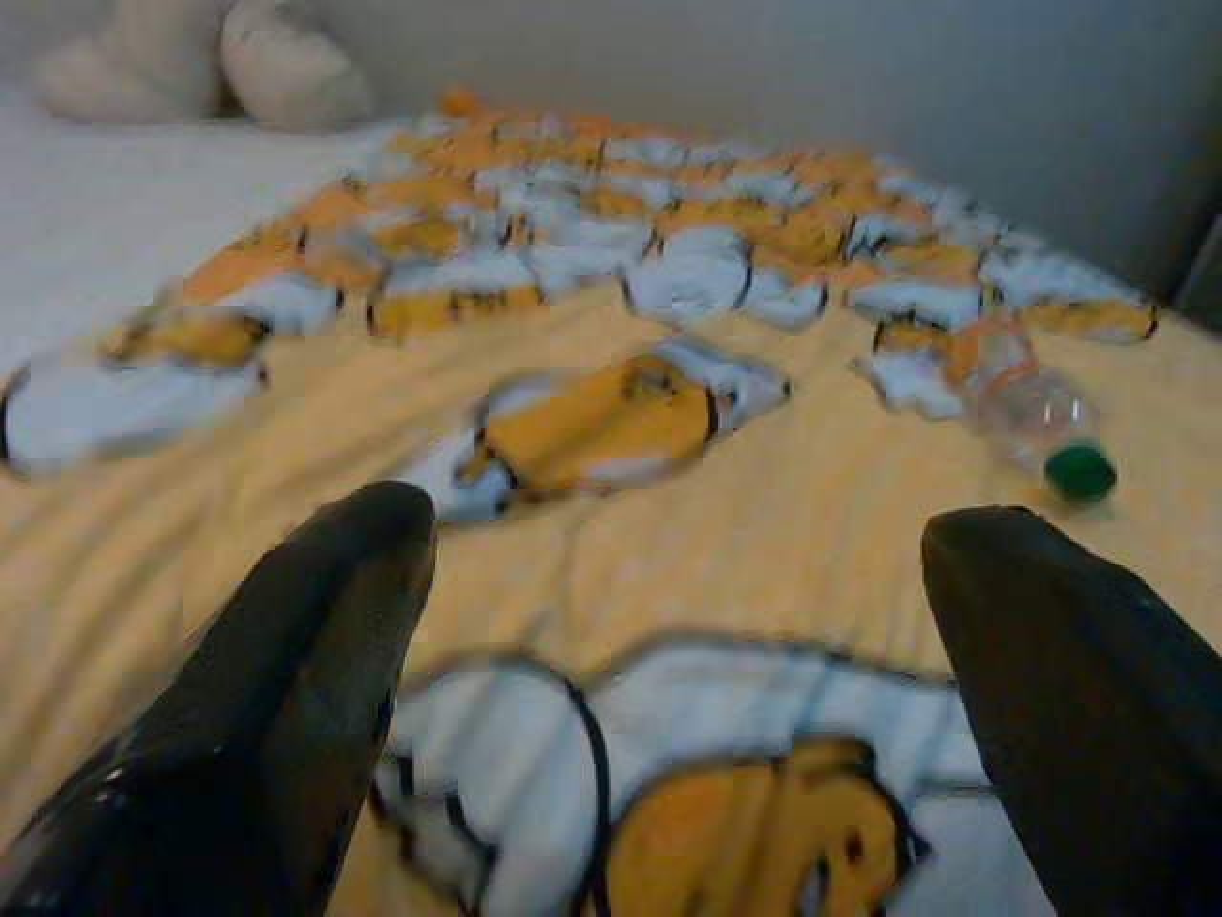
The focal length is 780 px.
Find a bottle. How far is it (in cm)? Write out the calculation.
Pixel: (1028, 405)
Opposite edges: (995, 444), (1069, 378)
Apparent size = sqrt((1069 - 995)^2 + (444 - 378)^2) = 99 px
Real size ≈ 5.6 cm
Depth = focal length * real size / apparent size = 780 * 5.6 / 99 = 44.1 cm
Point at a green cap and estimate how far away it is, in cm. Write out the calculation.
Pixel: (1079, 472)
Opposite edges: (1063, 448), (1099, 499)
Apparent size = sqrt((1099 - 1063)^2 + (499 - 448)^2) = 62 px
Real size ≈ 3.1 cm
Depth = focal length * real size / apparent size = 780 * 3.1 / 62 = 39.0 cm
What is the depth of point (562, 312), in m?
0.579
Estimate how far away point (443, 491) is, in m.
0.368
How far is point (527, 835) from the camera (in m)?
0.297
